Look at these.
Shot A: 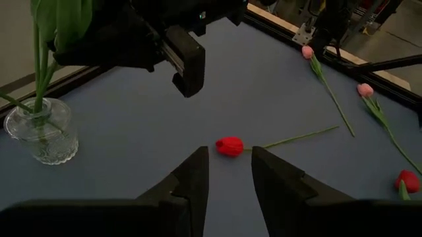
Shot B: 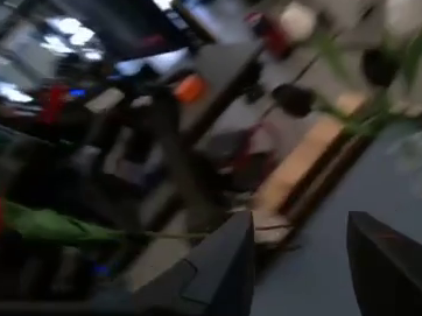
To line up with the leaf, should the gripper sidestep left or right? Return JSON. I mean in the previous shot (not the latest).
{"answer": "left"}

